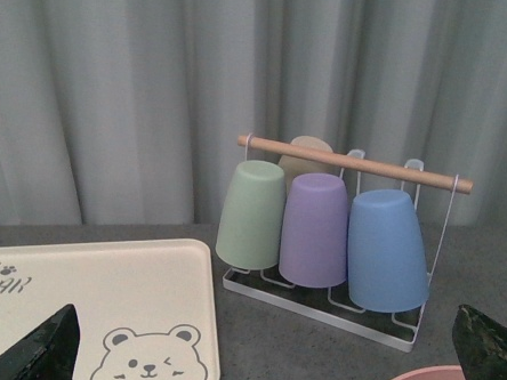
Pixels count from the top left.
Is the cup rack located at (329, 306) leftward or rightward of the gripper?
right

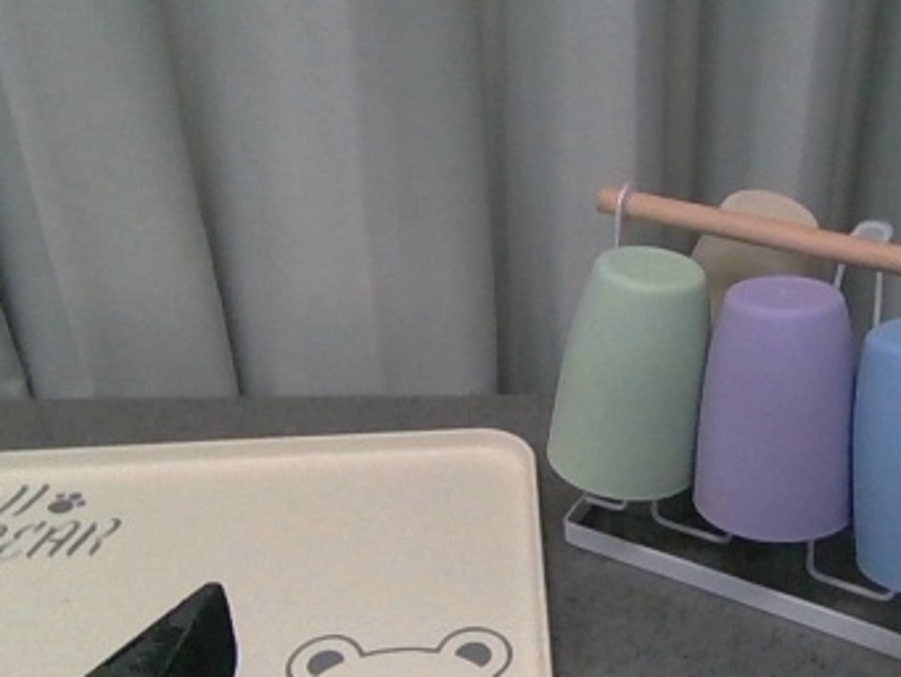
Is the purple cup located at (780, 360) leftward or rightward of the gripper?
right

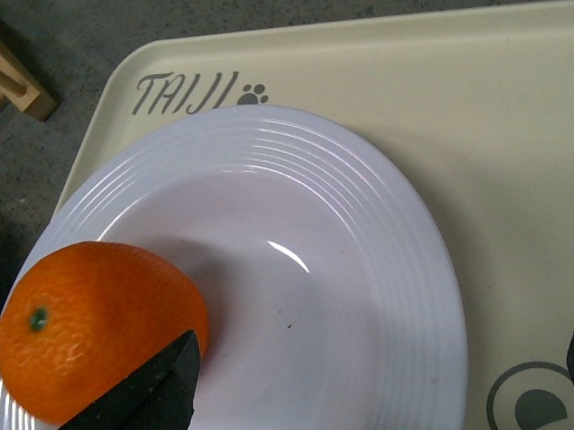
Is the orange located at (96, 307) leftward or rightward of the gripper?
left

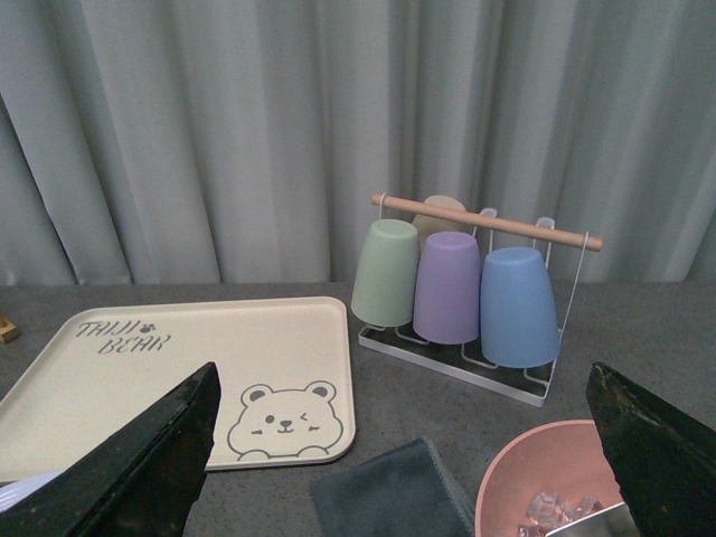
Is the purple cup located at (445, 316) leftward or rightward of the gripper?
right

